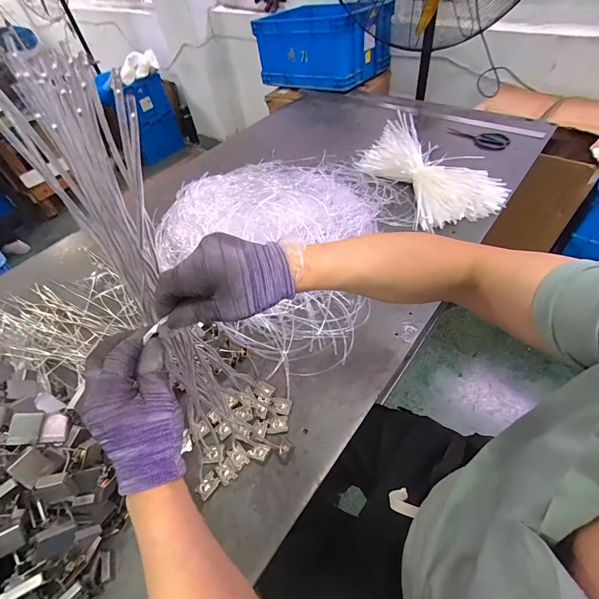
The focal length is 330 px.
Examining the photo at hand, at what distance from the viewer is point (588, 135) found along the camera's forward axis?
1127mm

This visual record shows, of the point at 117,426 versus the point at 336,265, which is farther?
the point at 336,265

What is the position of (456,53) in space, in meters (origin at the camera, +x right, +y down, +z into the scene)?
(0.624, -0.977, 1.312)

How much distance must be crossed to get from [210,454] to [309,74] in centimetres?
157.2

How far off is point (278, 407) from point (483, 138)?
1.089m

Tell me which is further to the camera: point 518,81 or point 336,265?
point 518,81

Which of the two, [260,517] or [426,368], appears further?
[426,368]

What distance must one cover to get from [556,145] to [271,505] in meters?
1.446

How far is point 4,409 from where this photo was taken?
34.7 centimetres

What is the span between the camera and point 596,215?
1.084 m

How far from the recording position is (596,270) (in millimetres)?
272

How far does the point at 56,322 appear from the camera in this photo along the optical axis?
2.474 feet

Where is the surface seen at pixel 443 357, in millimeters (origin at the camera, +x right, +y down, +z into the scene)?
(617, 247, 1409)

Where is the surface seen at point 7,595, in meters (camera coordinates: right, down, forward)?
(-0.279, 0.284, 0.316)

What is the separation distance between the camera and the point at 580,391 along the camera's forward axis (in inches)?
10.05

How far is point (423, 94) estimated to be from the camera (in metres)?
1.550

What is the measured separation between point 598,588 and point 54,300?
99.0 cm

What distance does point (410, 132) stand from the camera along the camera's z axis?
98.5 centimetres

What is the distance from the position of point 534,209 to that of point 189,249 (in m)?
1.099

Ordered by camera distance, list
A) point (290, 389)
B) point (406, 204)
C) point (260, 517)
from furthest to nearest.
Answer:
point (406, 204), point (290, 389), point (260, 517)

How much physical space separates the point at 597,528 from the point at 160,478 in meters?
0.290

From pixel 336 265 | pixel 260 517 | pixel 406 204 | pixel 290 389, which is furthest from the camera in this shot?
pixel 406 204

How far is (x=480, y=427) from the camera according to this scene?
4.085 ft
